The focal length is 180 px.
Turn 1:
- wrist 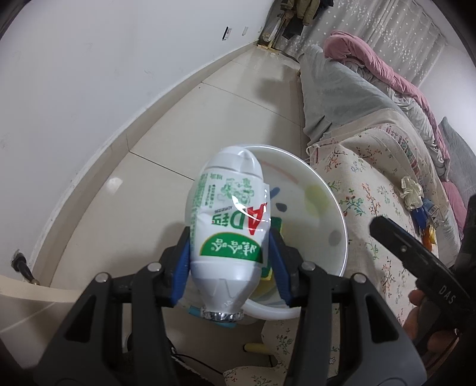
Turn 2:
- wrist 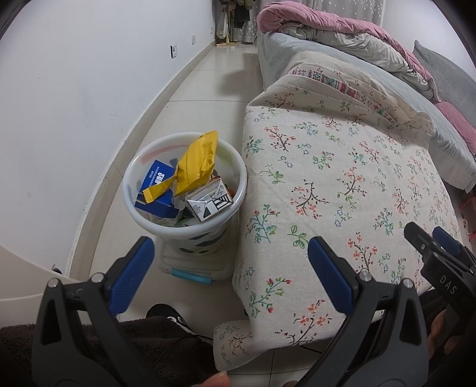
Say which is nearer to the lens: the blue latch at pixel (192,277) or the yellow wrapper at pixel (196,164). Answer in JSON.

{"value": "yellow wrapper"}

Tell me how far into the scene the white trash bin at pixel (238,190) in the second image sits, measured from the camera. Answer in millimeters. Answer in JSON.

{"value_mm": 244}

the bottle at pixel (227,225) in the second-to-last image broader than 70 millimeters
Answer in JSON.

{"value": false}

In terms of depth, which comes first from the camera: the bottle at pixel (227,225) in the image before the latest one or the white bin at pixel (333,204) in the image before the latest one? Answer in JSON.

{"value": "bottle"}

